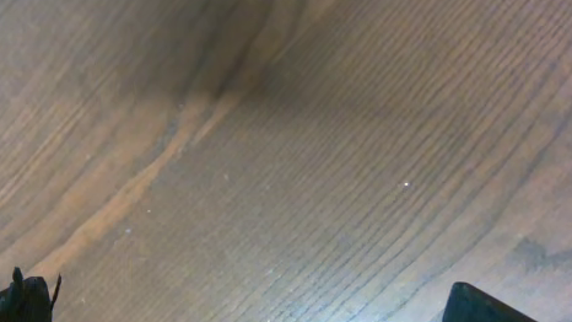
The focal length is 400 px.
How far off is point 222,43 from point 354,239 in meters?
0.157

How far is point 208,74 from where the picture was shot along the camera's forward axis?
10.78 inches

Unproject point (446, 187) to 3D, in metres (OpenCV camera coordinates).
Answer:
(0.096, 0.016, 0.249)

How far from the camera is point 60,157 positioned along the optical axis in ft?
0.929

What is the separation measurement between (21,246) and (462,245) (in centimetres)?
30.7

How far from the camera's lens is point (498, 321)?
80 mm

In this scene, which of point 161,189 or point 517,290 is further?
point 161,189

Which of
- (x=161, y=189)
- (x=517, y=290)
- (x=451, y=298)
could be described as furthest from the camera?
(x=161, y=189)

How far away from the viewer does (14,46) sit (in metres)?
0.295

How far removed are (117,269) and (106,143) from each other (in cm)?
9.1

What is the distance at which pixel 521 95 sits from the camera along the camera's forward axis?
24.8 cm

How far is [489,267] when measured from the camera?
24.3 cm

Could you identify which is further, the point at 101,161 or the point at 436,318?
the point at 101,161

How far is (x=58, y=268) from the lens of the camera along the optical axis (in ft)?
0.909

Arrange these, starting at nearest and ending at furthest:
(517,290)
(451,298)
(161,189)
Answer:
(451,298)
(517,290)
(161,189)

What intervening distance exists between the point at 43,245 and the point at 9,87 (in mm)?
127

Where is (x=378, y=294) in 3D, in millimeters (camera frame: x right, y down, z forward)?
(56, 82, 249)

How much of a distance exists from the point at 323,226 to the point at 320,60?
10.7cm

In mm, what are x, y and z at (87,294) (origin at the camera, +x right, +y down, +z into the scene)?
(-143, 96, 273)

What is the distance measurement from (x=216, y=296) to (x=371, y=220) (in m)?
0.113

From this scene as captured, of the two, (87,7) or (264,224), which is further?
(87,7)

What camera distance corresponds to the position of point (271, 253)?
0.259 metres

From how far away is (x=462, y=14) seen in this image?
25.6cm
